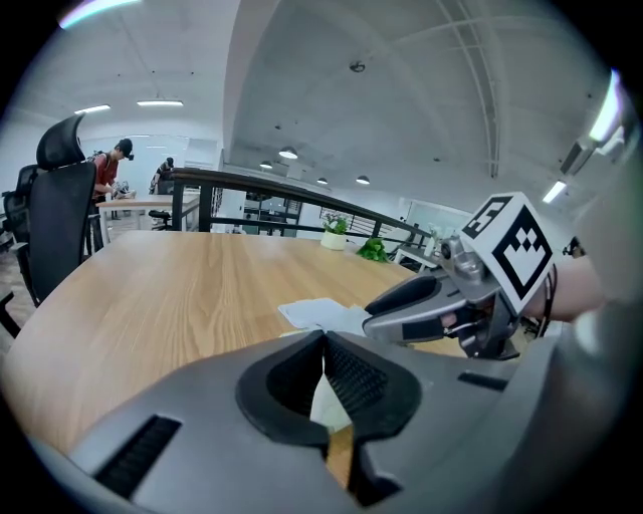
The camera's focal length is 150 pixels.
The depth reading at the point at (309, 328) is 16cm.
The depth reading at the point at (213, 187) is 63cm.
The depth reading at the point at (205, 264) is 33cm.
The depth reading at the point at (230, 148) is 348cm.
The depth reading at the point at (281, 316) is 25cm.
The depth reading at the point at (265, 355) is 6cm.
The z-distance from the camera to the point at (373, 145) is 403cm.
